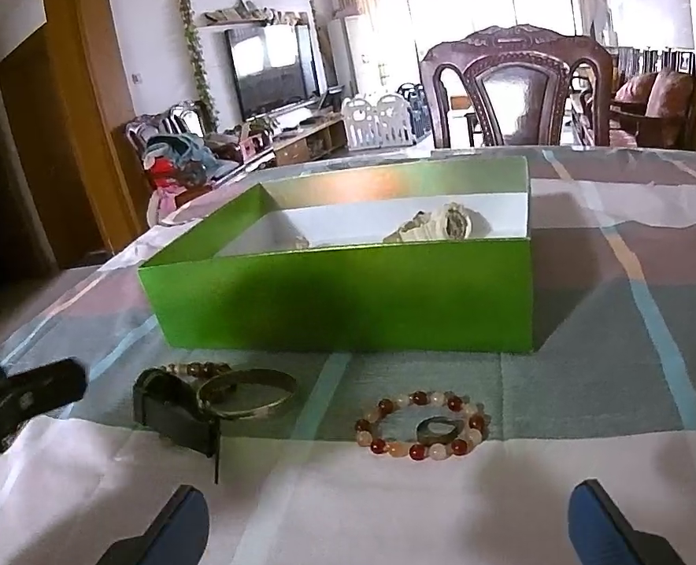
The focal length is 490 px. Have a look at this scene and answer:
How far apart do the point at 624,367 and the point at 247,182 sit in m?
0.75

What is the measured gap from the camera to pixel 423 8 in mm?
5294

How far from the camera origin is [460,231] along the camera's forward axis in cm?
41.7

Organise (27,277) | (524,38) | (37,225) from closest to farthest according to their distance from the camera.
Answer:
(524,38)
(37,225)
(27,277)

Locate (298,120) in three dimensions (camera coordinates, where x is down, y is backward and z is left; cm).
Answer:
(-171.0, -487.9, 53.0)

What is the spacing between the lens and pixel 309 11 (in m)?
5.28

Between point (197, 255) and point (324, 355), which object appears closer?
point (324, 355)

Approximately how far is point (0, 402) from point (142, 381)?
14.6cm

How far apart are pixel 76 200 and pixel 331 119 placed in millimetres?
2709

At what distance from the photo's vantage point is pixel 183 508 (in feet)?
0.31

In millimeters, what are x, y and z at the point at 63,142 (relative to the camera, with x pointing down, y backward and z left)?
(-1168, -3231, 2229)

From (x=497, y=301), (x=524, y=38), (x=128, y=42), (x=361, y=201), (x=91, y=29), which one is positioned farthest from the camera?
(x=128, y=42)

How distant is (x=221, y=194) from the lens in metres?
0.83

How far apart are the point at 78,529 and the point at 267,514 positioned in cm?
11.7

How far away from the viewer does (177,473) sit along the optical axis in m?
0.24

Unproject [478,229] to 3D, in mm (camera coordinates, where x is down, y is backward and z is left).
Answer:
(-51, -440, -120)

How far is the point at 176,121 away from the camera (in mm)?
3528

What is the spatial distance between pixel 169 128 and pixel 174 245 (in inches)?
137.17

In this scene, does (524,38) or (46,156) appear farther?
(46,156)

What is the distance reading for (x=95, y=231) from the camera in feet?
11.69

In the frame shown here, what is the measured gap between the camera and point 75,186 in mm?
3408

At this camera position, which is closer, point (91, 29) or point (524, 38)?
point (524, 38)

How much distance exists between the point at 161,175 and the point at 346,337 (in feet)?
10.21
